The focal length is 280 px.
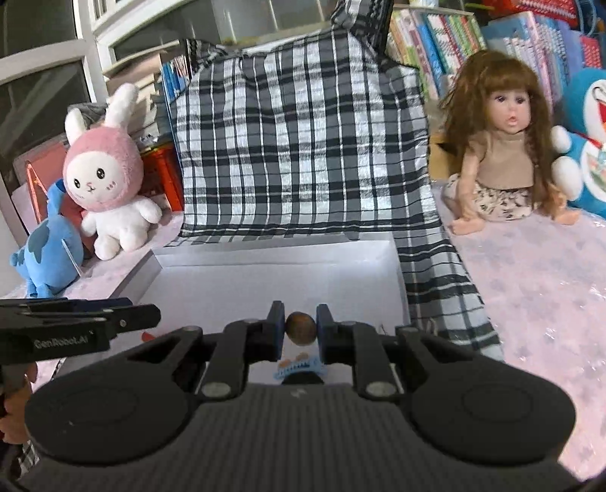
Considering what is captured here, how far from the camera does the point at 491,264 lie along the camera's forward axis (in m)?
0.245

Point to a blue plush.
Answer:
(49, 249)

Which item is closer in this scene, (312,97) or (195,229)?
(312,97)

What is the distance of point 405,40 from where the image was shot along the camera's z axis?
351 millimetres

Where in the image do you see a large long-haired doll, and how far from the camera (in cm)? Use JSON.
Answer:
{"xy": [503, 151], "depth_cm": 27.8}

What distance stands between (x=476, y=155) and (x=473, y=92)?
0.279ft

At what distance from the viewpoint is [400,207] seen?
1.163 ft

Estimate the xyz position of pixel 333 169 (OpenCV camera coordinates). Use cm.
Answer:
(4.7, -10.0, 38.1)

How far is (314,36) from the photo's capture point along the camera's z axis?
1.131 feet

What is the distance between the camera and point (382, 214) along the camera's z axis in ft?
1.189

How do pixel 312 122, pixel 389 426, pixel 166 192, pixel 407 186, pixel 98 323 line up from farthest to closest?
1. pixel 166 192
2. pixel 312 122
3. pixel 407 186
4. pixel 98 323
5. pixel 389 426

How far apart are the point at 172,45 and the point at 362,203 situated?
0.462 m

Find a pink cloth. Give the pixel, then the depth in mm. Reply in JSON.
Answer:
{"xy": [537, 287], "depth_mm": 200}

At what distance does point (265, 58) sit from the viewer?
36.8cm

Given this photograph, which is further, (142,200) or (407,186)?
(142,200)

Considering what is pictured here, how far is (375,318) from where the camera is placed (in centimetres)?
22.0

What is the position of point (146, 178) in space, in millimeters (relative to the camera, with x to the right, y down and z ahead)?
(-304, -124, 491)

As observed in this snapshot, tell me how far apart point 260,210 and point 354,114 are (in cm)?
19.6

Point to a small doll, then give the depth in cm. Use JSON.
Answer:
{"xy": [300, 327], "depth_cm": 12.2}

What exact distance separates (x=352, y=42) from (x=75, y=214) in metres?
0.580

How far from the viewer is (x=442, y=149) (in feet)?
1.233
